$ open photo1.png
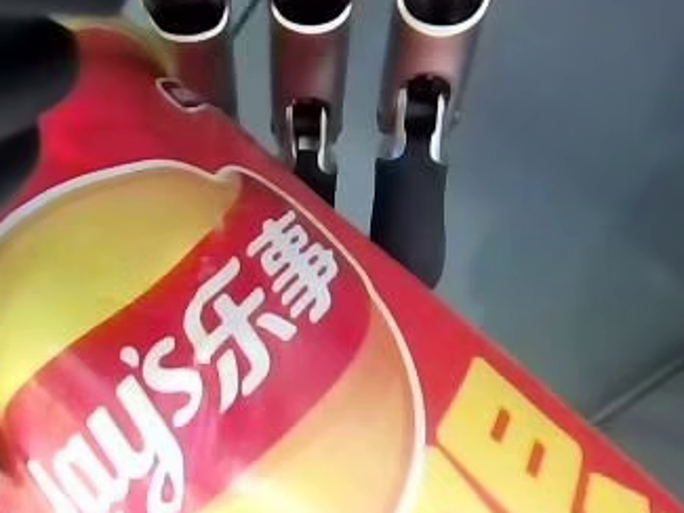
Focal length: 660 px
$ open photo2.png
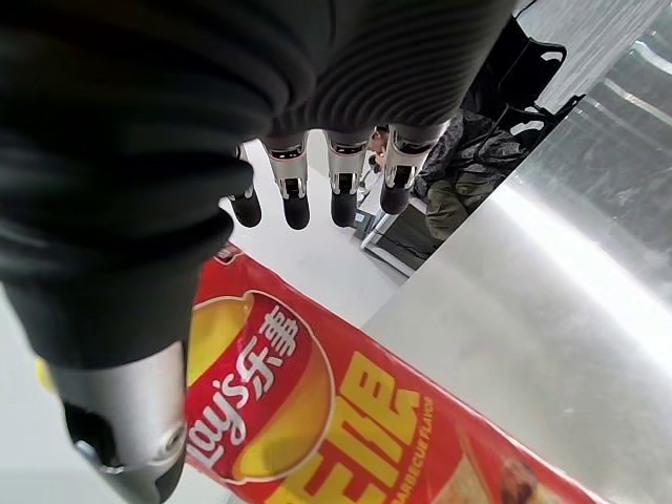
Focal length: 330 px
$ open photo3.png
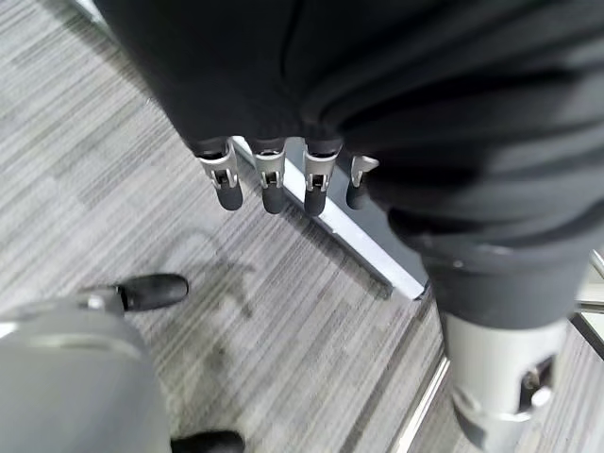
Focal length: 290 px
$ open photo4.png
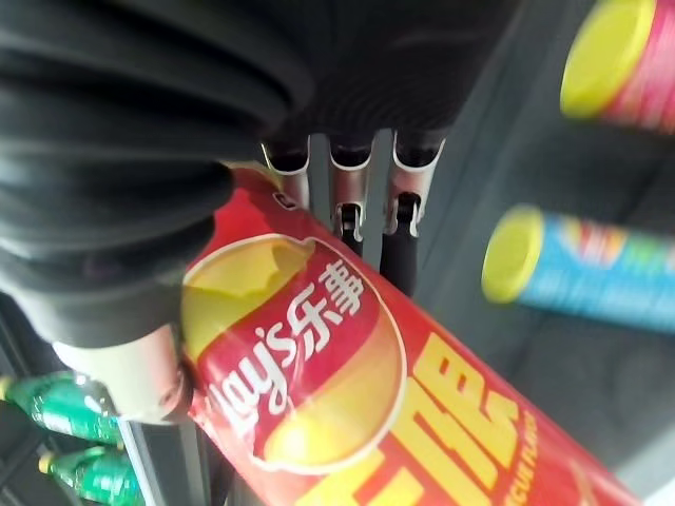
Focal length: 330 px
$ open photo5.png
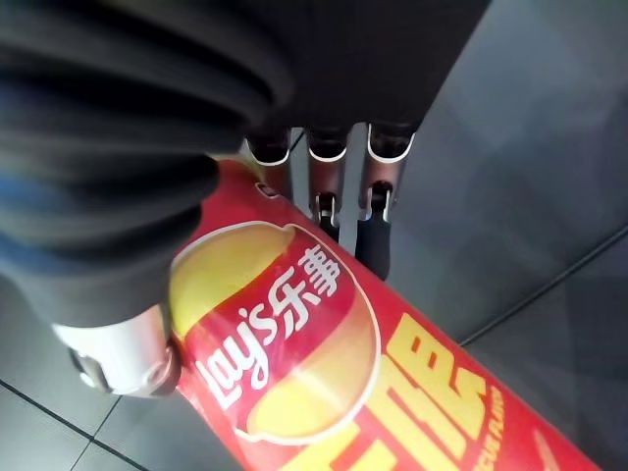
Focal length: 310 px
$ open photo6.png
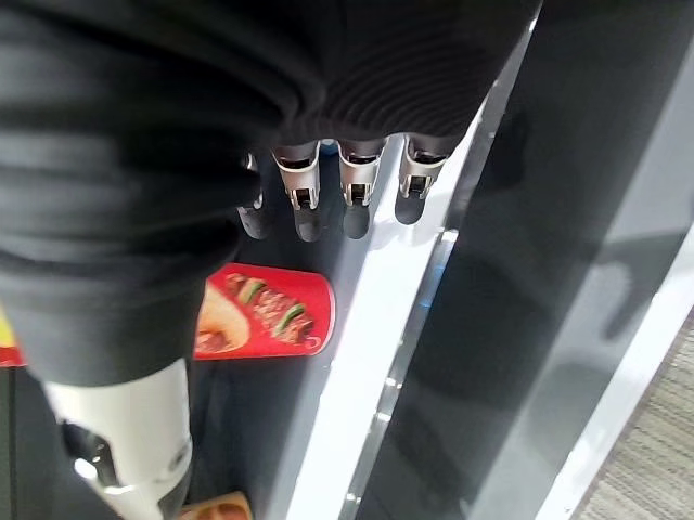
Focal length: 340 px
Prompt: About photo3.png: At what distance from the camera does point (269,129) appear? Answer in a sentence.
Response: I'd estimate 3.4 inches.

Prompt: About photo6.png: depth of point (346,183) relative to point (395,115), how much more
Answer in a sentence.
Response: That's about 2.5 inches.

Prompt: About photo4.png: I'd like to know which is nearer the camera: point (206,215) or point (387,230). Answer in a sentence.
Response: Point (206,215) is closer to the camera.

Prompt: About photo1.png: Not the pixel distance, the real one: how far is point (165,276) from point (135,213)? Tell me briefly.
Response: About 0.4 inches, straight-line.

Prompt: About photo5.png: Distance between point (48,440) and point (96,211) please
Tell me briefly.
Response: About 22.8 inches apart.

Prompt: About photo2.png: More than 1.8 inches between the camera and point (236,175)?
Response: Yep

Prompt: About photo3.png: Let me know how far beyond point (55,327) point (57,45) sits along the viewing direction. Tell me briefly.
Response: Roughly 10.9 inches farther from the camera.

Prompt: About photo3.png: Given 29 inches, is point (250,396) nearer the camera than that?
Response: Yep

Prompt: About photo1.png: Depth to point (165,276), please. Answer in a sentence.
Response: Its depth is about 3.5 inches.

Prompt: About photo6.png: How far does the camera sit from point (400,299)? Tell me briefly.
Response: 7.4 inches or so.

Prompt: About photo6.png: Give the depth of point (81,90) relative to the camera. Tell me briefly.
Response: About 1.4 inches.

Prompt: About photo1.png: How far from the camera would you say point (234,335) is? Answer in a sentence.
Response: It's about 3.5 inches away.

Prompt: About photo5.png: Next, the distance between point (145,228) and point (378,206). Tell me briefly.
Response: Approximately 4.0 inches.

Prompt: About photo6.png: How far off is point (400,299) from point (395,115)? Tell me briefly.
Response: About 5.0 inches apart.

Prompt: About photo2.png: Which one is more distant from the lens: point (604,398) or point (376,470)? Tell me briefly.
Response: Looks like point (604,398).

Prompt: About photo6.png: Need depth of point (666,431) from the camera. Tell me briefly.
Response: Estimated at 17.3 inches.

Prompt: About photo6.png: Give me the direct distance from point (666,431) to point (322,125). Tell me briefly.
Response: approx 24.4 inches

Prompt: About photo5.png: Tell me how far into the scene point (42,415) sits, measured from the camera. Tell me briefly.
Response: 16.7 inches from the camera.

